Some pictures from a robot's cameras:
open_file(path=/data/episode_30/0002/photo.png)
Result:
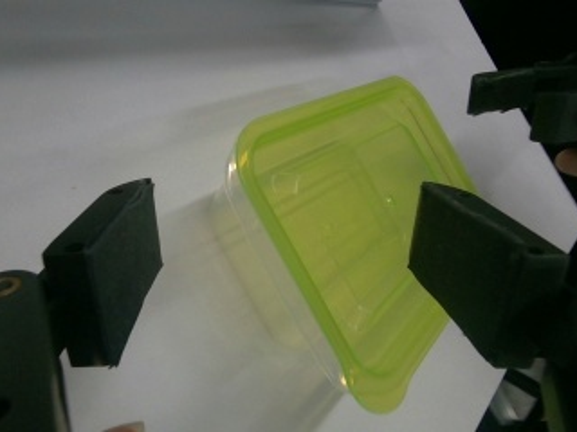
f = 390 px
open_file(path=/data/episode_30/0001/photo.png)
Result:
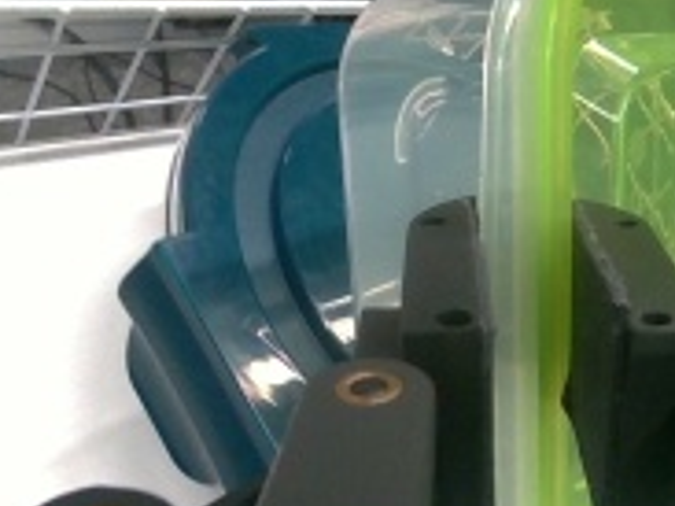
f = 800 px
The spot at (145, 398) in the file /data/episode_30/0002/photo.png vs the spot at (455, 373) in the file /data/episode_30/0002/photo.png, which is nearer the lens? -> spot at (145, 398) in the file /data/episode_30/0002/photo.png
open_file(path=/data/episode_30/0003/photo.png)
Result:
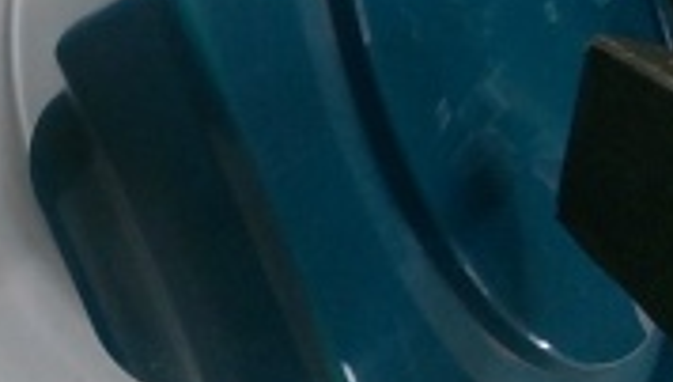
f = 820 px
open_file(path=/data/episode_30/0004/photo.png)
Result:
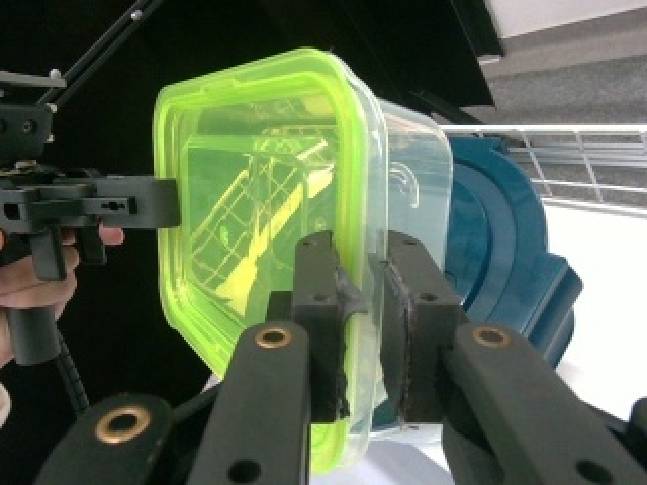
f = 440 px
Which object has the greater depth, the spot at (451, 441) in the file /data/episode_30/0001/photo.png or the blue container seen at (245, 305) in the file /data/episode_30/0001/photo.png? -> blue container seen at (245, 305) in the file /data/episode_30/0001/photo.png
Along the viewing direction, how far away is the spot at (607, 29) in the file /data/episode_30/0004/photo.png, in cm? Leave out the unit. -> 154.3
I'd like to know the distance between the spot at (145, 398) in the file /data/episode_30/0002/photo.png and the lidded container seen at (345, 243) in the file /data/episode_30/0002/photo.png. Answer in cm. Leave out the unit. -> 13.1
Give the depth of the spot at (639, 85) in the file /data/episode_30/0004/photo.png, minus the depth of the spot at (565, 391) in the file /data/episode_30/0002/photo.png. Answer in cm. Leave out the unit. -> 126.7
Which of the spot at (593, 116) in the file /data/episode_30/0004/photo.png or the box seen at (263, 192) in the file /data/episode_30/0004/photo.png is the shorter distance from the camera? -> box seen at (263, 192) in the file /data/episode_30/0004/photo.png
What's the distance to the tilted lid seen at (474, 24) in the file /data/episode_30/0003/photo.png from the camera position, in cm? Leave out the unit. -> 12.0
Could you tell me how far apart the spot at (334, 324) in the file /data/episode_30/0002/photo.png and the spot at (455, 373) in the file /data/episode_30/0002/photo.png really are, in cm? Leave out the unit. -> 15.5
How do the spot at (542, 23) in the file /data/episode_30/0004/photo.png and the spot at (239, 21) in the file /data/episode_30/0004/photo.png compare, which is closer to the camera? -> spot at (239, 21) in the file /data/episode_30/0004/photo.png
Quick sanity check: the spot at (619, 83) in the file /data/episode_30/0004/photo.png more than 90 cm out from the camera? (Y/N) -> Y
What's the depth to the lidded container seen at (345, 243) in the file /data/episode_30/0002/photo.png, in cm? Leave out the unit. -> 22.3
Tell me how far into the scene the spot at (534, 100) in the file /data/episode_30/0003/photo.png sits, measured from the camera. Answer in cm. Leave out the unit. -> 13.0
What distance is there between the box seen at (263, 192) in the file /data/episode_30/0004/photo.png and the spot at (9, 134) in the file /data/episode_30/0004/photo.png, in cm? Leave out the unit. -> 15.9
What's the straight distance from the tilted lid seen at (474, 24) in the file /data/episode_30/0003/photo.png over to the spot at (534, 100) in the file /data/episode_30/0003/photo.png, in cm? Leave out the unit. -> 1.7
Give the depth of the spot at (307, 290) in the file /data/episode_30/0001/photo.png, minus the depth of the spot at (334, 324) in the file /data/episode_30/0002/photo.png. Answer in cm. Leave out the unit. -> 3.3
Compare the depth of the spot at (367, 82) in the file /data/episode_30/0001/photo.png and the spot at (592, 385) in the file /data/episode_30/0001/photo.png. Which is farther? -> spot at (367, 82) in the file /data/episode_30/0001/photo.png
